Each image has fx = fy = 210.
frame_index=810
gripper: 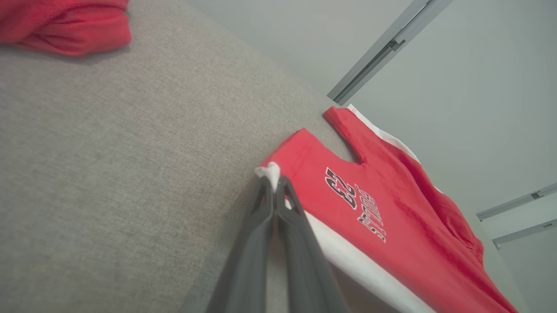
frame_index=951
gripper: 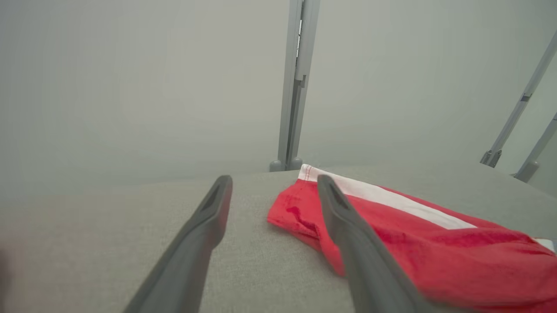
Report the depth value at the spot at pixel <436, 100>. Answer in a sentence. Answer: The picture puts the spot at pixel <436, 100> at a depth of 733 millimeters.
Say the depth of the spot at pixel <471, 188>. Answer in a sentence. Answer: The camera sees the spot at pixel <471, 188> at a depth of 410 millimeters.
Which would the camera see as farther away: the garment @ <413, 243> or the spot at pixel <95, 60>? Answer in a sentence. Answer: Depth comparison of the garment @ <413, 243> and the spot at pixel <95, 60>: the farther is the spot at pixel <95, 60>.
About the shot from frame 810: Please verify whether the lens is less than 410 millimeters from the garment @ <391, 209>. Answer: yes
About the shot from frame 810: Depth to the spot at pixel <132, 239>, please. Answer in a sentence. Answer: Relative to the camera, the spot at pixel <132, 239> sits at a depth of 114 millimeters.
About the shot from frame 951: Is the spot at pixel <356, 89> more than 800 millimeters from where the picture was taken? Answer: no
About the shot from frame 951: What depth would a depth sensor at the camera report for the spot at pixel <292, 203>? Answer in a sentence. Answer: The range from the camera to the spot at pixel <292, 203> is 280 millimeters.
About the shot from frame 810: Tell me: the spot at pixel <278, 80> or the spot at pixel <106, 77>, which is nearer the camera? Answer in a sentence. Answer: The spot at pixel <278, 80> and the spot at pixel <106, 77> differ in depth, and the closer of them is the spot at pixel <106, 77>.
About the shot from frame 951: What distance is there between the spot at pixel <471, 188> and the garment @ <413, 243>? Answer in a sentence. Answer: Measured in 3D, the distance from the spot at pixel <471, 188> to the garment @ <413, 243> is 329 millimeters.
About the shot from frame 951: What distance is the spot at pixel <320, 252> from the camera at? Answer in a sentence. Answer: Judging by eye, the spot at pixel <320, 252> is 236 millimeters from the camera.
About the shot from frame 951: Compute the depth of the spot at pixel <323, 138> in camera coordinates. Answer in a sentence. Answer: Seen from the camera, the spot at pixel <323, 138> lies at a depth of 709 millimeters.
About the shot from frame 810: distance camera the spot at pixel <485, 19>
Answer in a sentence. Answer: The spot at pixel <485, 19> appears at a camera distance of 497 millimeters.
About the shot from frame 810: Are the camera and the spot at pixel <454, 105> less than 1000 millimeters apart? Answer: yes
